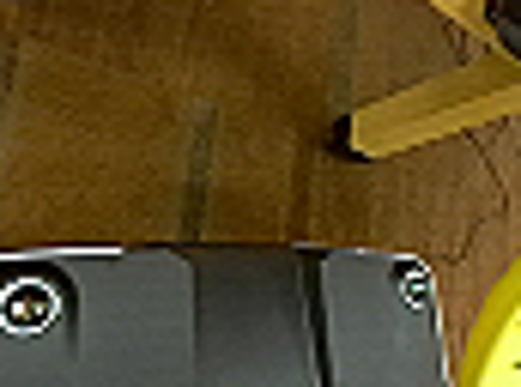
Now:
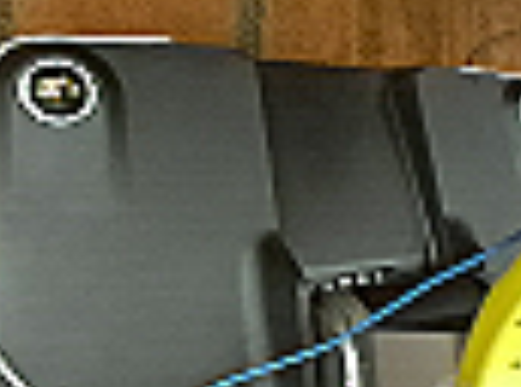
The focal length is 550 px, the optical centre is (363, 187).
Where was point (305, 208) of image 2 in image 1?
[220, 383]
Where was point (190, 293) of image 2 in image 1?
out of view
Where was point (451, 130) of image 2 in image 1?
[345, 308]
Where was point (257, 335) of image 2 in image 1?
out of view
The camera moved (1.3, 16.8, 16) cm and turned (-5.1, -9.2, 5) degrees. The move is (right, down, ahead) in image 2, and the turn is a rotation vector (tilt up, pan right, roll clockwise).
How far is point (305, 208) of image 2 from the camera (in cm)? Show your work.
Same point in image 1: (220, 383)
Lens distortion: small
Without the rotation = (220, 383) rotated by (5.1, 9.2, -5) degrees = (328, 332)
Shift in y = 332 − 208 = 124 px
Pixels from centre = 332 − 187 = 145 px
Depth = (focal length × move down − pixels from centre × move ahead) ÷ shift = (550 × 16.8 − 145 × 16) ÷ 124 = (9240 − 2320) ÷ 124 = 6920 ÷ 124 = 55.8 cm
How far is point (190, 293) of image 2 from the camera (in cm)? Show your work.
Same point in image 1: out of view, so can't triangulate
Estimated depth ≈ 44.6 cm
